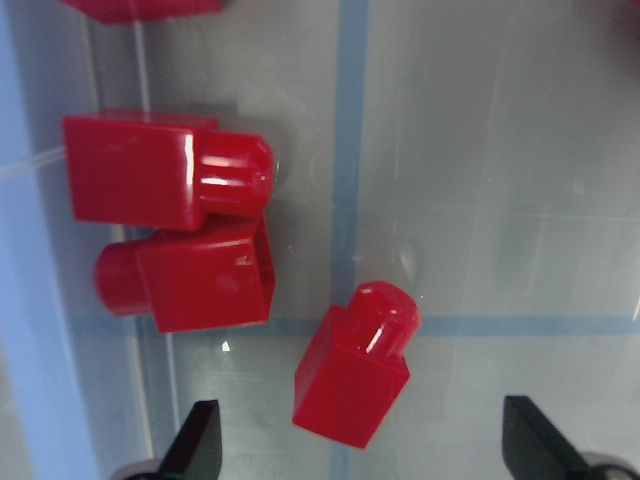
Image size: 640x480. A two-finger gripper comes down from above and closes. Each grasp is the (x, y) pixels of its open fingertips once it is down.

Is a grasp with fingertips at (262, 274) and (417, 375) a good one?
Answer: No

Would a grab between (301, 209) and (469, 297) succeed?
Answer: No

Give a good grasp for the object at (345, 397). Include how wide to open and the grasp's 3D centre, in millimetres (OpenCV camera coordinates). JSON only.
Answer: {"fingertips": [[294, 311], [411, 358]], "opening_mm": 53, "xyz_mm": [13, 38, 186]}

